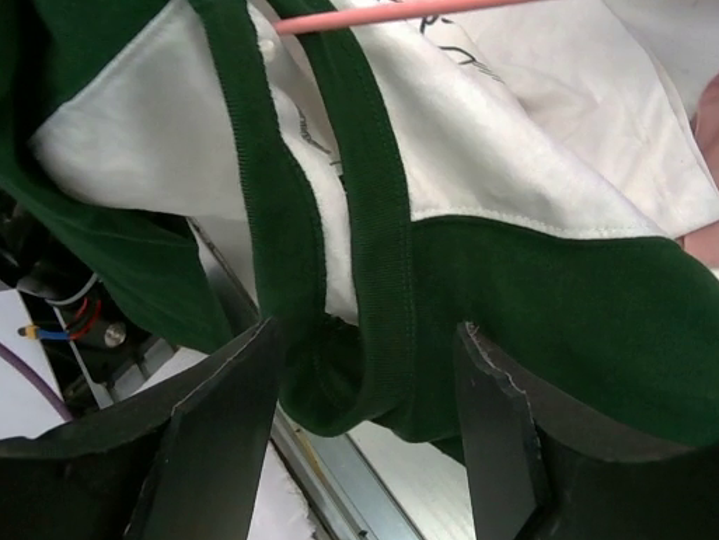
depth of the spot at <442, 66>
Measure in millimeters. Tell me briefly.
Its depth is about 165mm.
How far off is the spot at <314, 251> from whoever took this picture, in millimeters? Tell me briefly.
It's 164mm away.
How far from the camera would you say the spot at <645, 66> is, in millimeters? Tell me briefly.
Its depth is about 339mm.
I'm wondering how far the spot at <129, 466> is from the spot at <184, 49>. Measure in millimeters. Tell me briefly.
I'd say 128mm.
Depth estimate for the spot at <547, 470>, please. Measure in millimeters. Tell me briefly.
67mm or so.
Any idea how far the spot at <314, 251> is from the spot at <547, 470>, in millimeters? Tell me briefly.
108mm
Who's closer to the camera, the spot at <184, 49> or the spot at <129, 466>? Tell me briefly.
Looks like the spot at <129, 466>.
